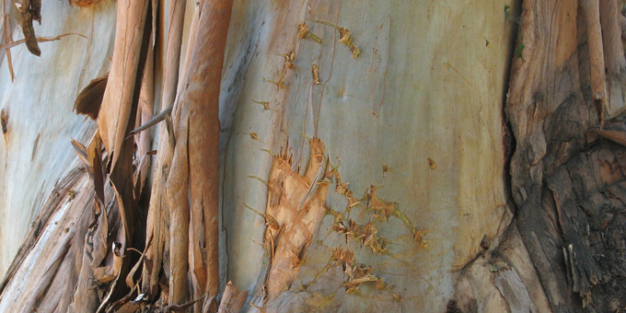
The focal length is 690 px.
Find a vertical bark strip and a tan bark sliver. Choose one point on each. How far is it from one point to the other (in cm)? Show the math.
Vertical bark strip: at (179, 215), depth: about 139.9 cm
Tan bark sliver: at (293, 215), depth: about 137.8 cm
Offset in the image plane: about 23.1 cm
Depth offset = 139.9 - 137.8 = 2.1 cm
Straight-line distance = sqrt(offset in the image plane^2 + depth offset^2) = sqrt(23.1^2 + 2.1^2) = 23.2 cm
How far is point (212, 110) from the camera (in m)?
1.411
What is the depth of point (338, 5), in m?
1.398
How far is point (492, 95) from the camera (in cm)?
150.6
